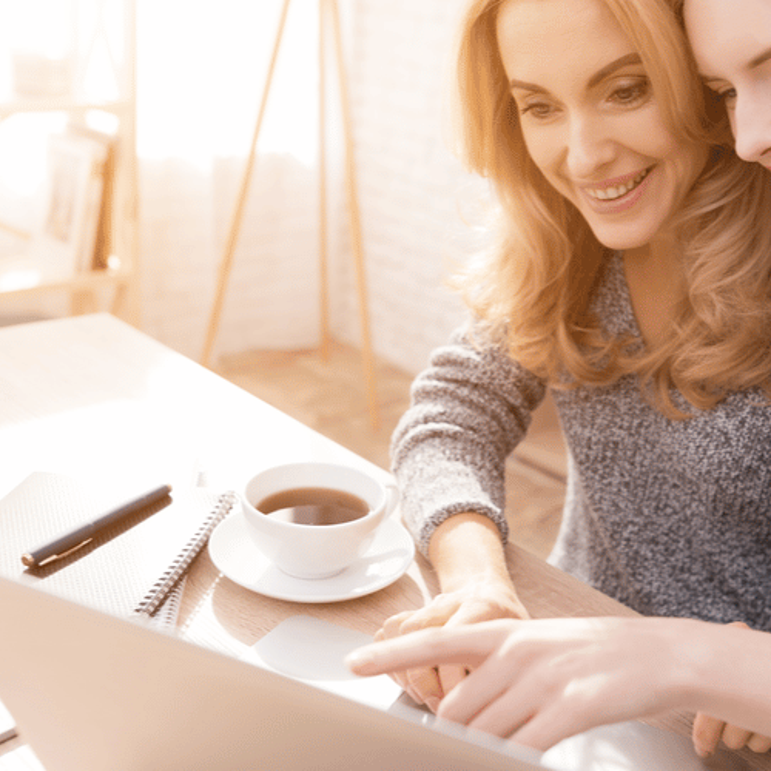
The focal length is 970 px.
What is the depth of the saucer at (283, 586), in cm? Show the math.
Edges: (207, 551), (413, 562)
Physical span parallel to the image plane ≈ 15.4 cm
Span in the image = √((413 − 207)² + (562 − 551)²) = 206 px
Depth = focal length × physical span ÷ span in the image = 970 × 15.4 ÷ 206 = 72.5 cm
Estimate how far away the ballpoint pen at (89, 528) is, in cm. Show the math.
Edges: (23, 566), (171, 488)
Physical span parallel to the image plane ≈ 12.3 cm
Span in the image = √((171 − 23)² + (566 − 488)²) = 167 px
Depth = focal length × physical span ÷ span in the image = 970 × 12.3 ÷ 167 = 71.4 cm
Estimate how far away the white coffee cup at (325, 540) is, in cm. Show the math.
Edges: (241, 504), (391, 504)
Physical span parallel to the image plane ≈ 11.1 cm
Span in the image = 391 − 241 = 150 px
Depth = focal length × physical span ÷ span in the image = 970 × 11.1 ÷ 150 = 71.8 cm
